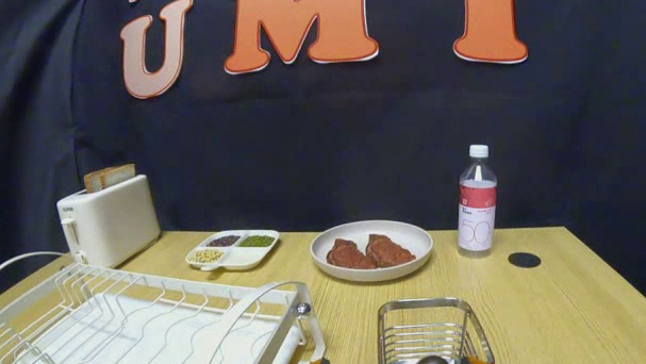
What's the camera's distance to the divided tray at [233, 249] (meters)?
Estimated at 0.574 meters.
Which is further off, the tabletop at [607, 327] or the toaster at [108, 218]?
The toaster.
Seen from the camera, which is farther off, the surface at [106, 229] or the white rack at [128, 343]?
The surface at [106, 229] lies farther out.
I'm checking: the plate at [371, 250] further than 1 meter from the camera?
No.
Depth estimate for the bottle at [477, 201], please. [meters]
0.467 meters or so.
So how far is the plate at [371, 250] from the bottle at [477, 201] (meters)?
About 0.179 meters apart.
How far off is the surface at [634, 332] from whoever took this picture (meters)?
Somewhere near 0.218 meters.
